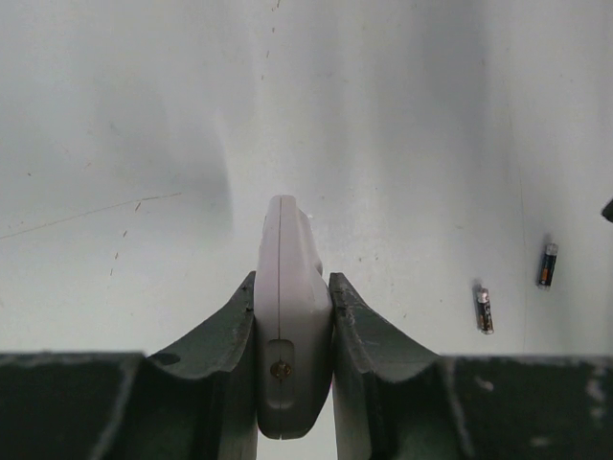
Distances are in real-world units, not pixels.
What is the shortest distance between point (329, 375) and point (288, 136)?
20.0cm

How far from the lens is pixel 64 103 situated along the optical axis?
0.24 meters

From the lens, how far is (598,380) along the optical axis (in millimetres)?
33

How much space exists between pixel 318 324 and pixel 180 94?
204mm

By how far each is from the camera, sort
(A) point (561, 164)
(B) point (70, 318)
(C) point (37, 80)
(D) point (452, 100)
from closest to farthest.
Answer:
(C) point (37, 80) → (B) point (70, 318) → (D) point (452, 100) → (A) point (561, 164)

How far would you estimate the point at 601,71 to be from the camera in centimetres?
34.9

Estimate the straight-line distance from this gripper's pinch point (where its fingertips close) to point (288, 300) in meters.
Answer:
0.05

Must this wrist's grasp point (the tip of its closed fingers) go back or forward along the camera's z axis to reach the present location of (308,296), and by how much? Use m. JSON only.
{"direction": "back", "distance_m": 0.046}

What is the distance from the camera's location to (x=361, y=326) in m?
0.09

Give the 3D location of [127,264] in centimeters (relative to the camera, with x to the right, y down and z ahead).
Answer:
(-11.7, 2.3, 26.8)

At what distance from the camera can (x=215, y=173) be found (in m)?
0.27

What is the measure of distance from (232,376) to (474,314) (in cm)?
33.8

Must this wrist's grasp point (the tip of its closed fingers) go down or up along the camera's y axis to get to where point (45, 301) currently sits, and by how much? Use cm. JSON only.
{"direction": "down", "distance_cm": 2.6}

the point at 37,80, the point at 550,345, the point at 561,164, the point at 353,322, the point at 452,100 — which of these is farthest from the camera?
the point at 550,345

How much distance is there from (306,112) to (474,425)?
267 mm

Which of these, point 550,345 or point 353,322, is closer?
point 353,322

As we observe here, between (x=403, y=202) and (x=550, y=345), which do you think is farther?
(x=550, y=345)

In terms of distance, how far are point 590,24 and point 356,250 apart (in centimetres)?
26.9

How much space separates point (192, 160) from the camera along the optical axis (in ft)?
0.87

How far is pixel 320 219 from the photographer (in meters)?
0.30

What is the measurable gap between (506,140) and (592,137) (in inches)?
3.68

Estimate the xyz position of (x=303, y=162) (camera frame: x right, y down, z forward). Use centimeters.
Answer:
(-0.2, -4.7, 28.8)

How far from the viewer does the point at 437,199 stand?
0.33 metres

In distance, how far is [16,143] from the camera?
0.774 ft

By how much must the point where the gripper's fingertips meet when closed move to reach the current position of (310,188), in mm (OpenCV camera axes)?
(5, -49, 145)

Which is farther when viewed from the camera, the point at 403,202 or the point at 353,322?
the point at 403,202

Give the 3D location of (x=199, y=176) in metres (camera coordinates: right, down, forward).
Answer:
(-0.070, -0.035, 0.270)
